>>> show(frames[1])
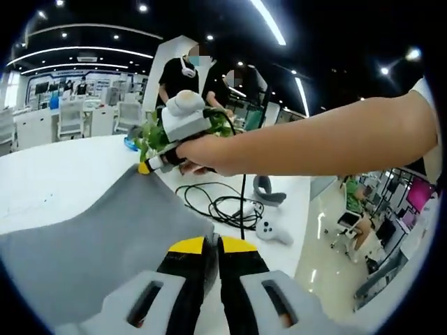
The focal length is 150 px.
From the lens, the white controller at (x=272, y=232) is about 0.39 metres away.
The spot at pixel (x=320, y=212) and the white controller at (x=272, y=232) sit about 2.81 metres from each other.
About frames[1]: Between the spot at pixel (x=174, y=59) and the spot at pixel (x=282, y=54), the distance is 2.97 metres.
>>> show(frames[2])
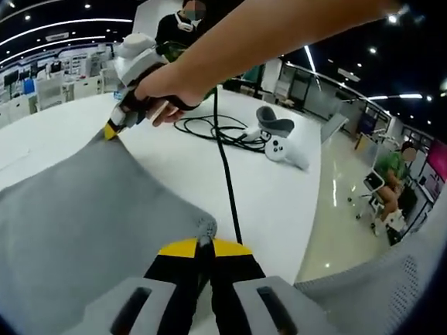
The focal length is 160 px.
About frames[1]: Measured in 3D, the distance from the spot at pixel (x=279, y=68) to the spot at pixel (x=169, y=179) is 4.29 metres.
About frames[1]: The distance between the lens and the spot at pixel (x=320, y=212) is 2.37 metres.
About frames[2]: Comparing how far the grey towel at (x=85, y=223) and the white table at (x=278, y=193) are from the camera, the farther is the white table.
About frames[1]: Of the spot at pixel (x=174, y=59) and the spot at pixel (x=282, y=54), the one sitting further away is the spot at pixel (x=282, y=54).
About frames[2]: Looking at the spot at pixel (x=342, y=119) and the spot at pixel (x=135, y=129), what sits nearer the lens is the spot at pixel (x=135, y=129).
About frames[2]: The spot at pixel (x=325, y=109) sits 5.22 metres from the camera.
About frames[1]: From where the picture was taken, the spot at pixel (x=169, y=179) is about 0.57 metres away.
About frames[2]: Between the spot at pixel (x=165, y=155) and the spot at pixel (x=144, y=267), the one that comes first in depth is the spot at pixel (x=144, y=267).
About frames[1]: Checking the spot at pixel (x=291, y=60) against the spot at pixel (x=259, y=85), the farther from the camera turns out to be the spot at pixel (x=291, y=60).
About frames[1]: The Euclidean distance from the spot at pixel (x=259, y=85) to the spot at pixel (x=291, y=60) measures 2.43 metres.
